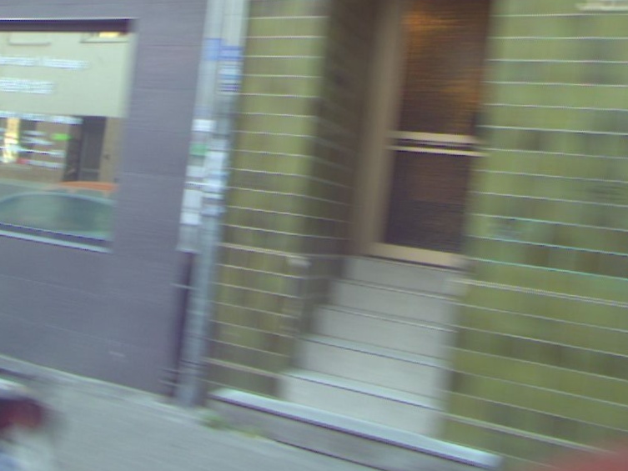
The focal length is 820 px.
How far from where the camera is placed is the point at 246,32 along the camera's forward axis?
18.1ft

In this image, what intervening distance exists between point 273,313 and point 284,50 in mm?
1659

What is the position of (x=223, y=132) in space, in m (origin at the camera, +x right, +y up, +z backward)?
(-0.60, 0.66, -5.47)

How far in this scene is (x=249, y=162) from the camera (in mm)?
5543

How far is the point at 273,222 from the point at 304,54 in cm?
106

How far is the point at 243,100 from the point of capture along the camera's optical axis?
5.57 m

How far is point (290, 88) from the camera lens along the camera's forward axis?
214 inches

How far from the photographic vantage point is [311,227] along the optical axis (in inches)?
221

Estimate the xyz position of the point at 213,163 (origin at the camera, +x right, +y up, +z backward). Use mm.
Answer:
(-665, 461, -5526)

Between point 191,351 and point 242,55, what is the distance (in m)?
1.96

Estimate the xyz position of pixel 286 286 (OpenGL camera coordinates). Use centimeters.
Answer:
(-18, -32, -541)

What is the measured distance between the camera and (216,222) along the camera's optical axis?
5.51m

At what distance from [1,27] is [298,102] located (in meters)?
2.74

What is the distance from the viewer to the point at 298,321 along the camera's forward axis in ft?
18.0

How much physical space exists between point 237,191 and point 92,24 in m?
1.75

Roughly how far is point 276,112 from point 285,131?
14 centimetres

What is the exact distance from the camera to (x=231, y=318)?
18.0 feet

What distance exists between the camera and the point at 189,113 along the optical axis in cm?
566
